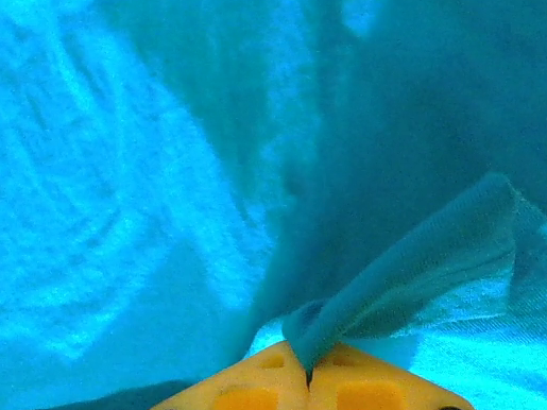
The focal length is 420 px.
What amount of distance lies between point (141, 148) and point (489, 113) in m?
0.153

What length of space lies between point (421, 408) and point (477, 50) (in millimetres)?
142

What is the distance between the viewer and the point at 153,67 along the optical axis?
19.2 centimetres

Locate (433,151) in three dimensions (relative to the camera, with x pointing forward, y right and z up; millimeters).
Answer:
(163, 65, 22)

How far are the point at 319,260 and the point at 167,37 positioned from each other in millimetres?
121

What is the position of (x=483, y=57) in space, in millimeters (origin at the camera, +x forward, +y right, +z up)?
(154, 81, 57)

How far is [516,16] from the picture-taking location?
149mm

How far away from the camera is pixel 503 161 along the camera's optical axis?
0.510ft

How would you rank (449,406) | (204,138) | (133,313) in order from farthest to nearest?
(133,313), (204,138), (449,406)

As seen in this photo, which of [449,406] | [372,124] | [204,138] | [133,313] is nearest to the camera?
[449,406]

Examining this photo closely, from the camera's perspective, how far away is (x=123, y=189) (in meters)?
0.208

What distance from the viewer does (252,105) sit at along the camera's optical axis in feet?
0.598

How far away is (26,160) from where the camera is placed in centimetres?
22.4

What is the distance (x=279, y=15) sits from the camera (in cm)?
17.5

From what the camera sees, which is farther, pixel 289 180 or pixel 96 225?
pixel 96 225

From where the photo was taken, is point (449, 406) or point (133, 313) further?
point (133, 313)

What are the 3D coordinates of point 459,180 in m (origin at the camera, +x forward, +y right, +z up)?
(0.161, 0.075, 0.010)

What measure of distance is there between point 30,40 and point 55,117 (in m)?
0.039

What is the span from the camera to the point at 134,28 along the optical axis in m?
0.192

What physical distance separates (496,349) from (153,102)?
7.00 inches

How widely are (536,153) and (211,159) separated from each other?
0.134 meters

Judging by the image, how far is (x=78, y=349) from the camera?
0.748 feet

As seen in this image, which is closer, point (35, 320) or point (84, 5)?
point (84, 5)
